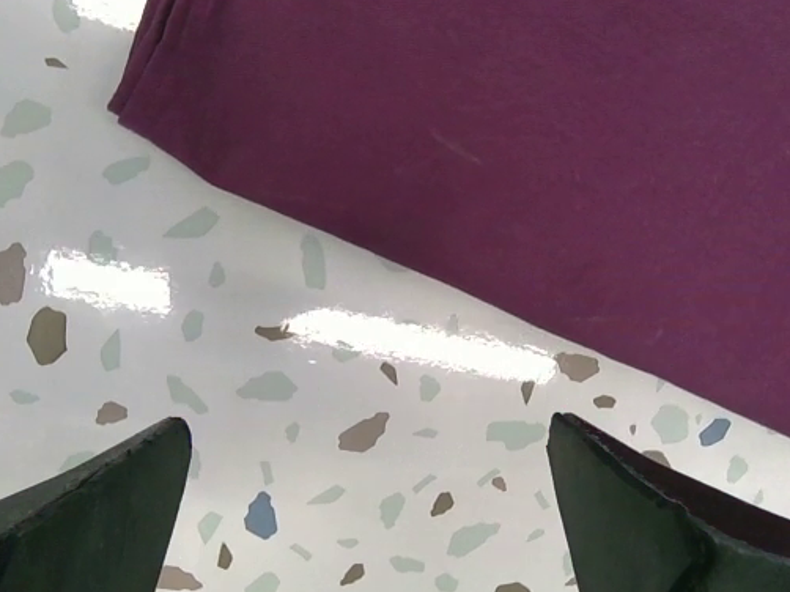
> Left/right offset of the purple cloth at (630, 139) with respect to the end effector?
right by 0.090 metres
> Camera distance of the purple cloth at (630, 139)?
approx. 0.218 metres
